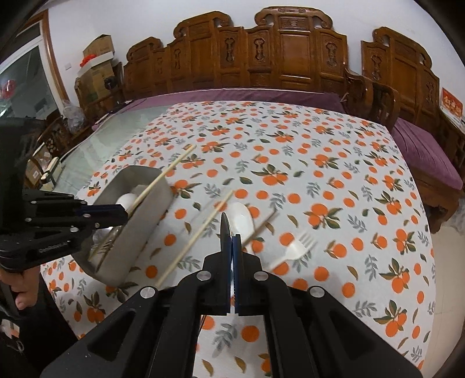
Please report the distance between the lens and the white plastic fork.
21.6 cm.

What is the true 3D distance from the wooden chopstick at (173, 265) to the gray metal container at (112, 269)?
9.0 cm.

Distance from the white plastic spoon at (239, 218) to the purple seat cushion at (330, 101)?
95.1 cm.

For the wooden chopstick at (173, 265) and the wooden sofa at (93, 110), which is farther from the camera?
The wooden sofa.

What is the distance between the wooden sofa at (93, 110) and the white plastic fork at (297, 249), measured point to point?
207.6 cm.

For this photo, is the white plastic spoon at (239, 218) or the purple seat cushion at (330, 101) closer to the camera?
The white plastic spoon.

